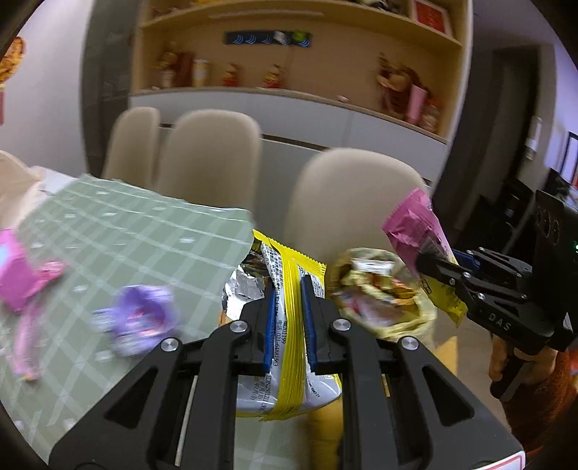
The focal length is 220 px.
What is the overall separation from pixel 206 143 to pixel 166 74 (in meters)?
0.802

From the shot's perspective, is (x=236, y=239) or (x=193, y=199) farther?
(x=193, y=199)

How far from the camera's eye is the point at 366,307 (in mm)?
348

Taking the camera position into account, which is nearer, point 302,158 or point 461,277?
point 461,277

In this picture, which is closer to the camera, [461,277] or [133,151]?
[461,277]

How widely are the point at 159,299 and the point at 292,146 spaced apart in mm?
823

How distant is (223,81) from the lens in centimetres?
97.0

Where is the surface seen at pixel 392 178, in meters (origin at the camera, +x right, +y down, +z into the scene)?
(0.228, -0.113, 0.438)

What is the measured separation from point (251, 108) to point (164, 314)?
88.3cm

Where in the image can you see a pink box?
(18,278)

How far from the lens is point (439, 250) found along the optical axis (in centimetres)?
15.4

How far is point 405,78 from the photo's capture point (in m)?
0.765

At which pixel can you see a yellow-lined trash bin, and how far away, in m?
(383,293), 0.349 m

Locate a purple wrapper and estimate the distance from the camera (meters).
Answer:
[141, 315], 0.173 meters

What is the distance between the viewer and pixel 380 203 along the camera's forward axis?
1.431ft

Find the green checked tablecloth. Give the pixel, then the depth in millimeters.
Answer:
[126, 235], 274 millimeters

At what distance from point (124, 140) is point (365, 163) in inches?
42.34

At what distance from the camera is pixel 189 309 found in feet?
0.684

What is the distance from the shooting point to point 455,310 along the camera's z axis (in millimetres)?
145

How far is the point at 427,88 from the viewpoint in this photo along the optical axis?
0.772 metres

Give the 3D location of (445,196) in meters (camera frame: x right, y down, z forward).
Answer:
(1.779, -0.381, 2.024)
